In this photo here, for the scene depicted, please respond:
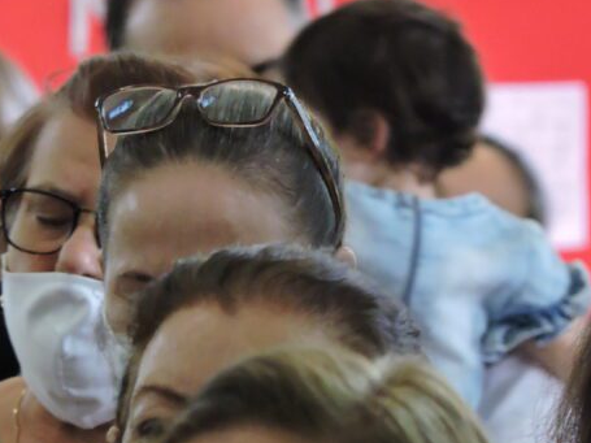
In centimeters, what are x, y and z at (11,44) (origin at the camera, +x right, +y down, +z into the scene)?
(-81, -51, 1247)

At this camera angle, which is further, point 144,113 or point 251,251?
point 144,113

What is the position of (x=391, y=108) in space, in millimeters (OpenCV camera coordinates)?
(167, -196, 7584)

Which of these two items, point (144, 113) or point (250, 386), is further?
point (144, 113)

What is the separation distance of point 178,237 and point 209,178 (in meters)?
0.10

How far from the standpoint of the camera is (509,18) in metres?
12.6

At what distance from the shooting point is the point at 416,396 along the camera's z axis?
3665mm

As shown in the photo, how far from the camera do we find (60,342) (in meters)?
5.72

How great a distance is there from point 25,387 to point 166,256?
1.19m

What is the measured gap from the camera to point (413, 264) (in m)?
7.24

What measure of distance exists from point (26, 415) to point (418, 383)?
7.41ft

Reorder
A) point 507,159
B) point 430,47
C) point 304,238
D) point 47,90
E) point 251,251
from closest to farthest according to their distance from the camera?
point 251,251 → point 304,238 → point 47,90 → point 430,47 → point 507,159

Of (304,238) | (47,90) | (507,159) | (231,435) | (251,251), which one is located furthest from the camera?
(507,159)

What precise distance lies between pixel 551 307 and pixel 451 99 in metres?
0.41

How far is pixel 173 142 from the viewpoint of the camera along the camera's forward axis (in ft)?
16.5

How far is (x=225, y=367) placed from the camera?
12.5 feet

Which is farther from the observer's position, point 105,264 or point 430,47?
point 430,47

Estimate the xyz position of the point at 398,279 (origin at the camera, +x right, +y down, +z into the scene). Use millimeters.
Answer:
(169, 97, 7208)

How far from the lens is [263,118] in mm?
5102

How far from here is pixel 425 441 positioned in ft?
11.8

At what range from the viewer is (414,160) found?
765 centimetres

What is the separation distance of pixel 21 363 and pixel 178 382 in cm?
180

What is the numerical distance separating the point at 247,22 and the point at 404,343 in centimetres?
359
